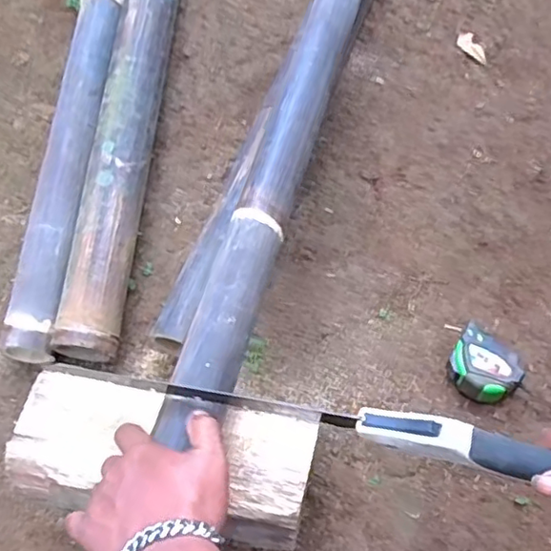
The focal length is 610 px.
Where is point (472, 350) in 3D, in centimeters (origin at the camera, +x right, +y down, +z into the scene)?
(21.5, 8.5, 65.9)

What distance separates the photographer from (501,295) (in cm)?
73.0

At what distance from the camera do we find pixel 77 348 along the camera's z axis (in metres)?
0.65

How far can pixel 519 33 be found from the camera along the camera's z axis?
0.91 meters

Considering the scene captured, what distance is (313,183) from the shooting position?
2.662 feet

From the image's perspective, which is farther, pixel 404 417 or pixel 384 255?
pixel 384 255

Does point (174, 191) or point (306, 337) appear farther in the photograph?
point (174, 191)

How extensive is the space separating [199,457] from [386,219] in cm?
45.6

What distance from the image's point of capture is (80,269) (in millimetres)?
683

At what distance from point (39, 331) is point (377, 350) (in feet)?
1.23

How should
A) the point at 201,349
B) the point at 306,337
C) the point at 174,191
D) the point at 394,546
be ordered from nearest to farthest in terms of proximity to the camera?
the point at 201,349, the point at 394,546, the point at 306,337, the point at 174,191

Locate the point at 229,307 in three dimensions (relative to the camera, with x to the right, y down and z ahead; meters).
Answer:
(-0.040, 0.031, 0.536)

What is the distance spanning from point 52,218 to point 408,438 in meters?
0.50

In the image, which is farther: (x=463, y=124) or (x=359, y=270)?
(x=463, y=124)

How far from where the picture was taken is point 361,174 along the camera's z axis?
0.82m

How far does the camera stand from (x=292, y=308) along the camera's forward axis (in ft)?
2.39

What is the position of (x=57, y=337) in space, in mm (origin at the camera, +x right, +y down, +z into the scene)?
(-228, 69, 645)

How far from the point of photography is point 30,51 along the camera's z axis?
0.91 m

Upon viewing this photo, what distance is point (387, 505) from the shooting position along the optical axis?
61.4 cm

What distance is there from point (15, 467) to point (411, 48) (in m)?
0.74

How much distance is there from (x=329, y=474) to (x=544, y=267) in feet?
1.19

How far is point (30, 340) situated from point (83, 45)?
405mm

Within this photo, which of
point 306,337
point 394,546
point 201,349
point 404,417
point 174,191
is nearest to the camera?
point 404,417
